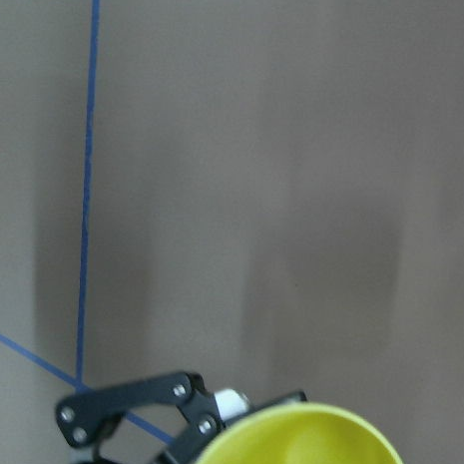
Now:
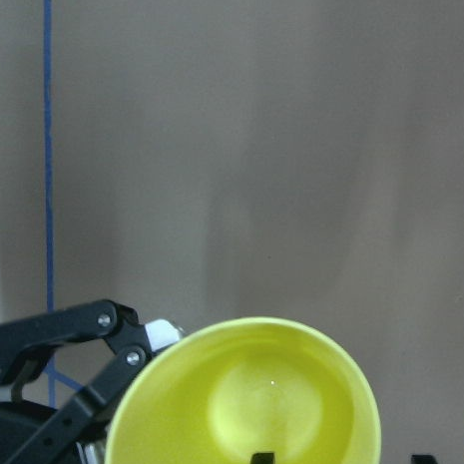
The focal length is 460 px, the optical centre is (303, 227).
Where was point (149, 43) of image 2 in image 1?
[189, 83]
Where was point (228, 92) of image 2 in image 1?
[262, 131]
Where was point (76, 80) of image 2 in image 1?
[118, 112]
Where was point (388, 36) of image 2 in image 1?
[414, 89]
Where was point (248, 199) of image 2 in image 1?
[278, 230]
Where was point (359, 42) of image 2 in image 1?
[387, 93]
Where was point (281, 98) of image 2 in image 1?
[313, 139]
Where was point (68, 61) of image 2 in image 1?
[111, 95]
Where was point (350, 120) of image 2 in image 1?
[377, 162]
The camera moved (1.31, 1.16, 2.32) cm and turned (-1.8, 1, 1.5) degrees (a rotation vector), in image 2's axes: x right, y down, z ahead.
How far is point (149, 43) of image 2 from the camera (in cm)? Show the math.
In image 1: (189, 83)
Lens distortion: small
Without the rotation = (189, 83) rotated by (1.8, -1, -1.5) degrees = (175, 69)
Shift in x = 175 - 149 = 26 px
Pixels from centre = 175 - 303 = -128 px
Depth = (focal length * move right - pixels from centre * move ahead) / shift = (460 * 1.31 - (-128) * 2.32) / 26 = (602.6 - (-296.96)) / 26 = 899.56 / 26 = 34.6 cm
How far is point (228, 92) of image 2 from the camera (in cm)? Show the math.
In image 1: (262, 131)
Lens distortion: small
Without the rotation = (262, 131) rotated by (1.8, -1, -1.5) degrees = (251, 117)
Shift in y = 117 - 92 = 25 px
Pixels from centre = 117 - 227 = -110 px
Depth = (focal length * move down - pixels from centre * move ahead) / shift = (460 * 1.16 - (-110) * 2.32) / 25 = (533.6 - (-255.2)) / 25 = 788.8 / 25 = 31.6 cm
